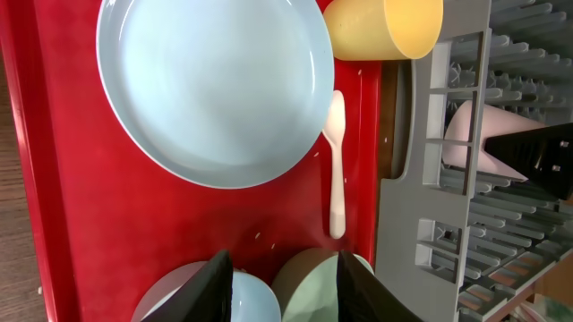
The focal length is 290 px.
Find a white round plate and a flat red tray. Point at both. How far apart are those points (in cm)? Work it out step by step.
White round plate: pixel (216, 85), depth: about 22.8 cm
Flat red tray: pixel (63, 197), depth: about 18.6 cm
Offset in the image plane: about 12.2 cm
Depth offset = 22.8 - 18.6 = 4.2 cm
Distance = sqrt(offset in the image plane^2 + depth offset^2) = sqrt(12.2^2 + 4.2^2) = 12.9 cm
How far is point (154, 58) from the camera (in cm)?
20.2
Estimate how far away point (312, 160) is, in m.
0.291
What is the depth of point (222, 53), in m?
0.227
